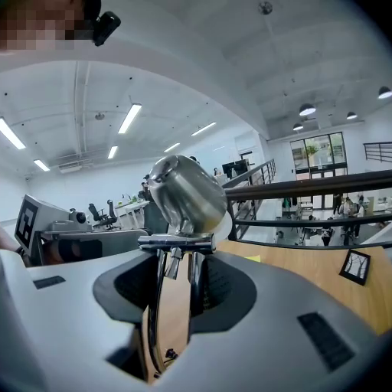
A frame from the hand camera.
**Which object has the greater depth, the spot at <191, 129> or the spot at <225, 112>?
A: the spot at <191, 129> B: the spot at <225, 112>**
A: the spot at <191, 129>

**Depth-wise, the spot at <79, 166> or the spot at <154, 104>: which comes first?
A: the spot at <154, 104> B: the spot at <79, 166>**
A: the spot at <154, 104>

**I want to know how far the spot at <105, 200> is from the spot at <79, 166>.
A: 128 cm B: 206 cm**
B: 206 cm

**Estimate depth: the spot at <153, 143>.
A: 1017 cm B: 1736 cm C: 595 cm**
C: 595 cm

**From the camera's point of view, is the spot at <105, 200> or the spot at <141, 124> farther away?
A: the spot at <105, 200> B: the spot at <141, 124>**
A: the spot at <105, 200>

